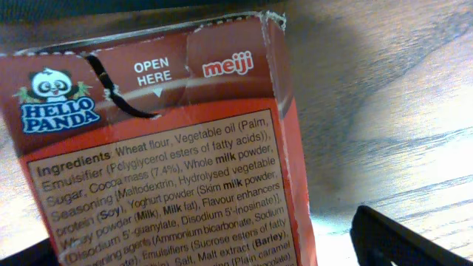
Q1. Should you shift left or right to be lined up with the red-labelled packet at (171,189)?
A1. Going by the photo, left.

